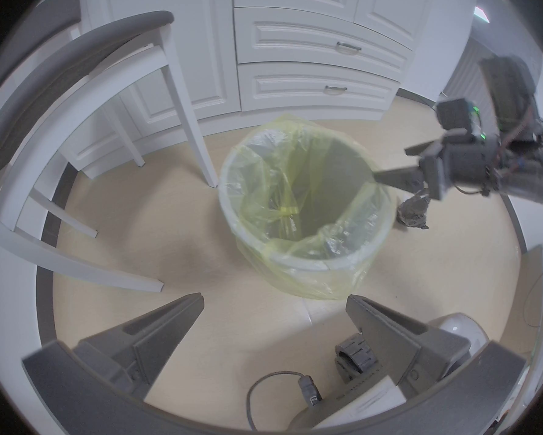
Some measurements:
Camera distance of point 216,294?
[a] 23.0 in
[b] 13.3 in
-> b
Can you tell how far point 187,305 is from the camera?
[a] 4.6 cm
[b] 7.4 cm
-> b
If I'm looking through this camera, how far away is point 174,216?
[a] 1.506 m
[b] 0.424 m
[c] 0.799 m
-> b
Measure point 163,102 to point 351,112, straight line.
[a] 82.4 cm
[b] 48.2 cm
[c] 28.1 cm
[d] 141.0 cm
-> a
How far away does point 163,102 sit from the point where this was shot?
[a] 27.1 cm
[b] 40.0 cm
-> b
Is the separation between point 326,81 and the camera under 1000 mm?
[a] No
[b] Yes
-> b
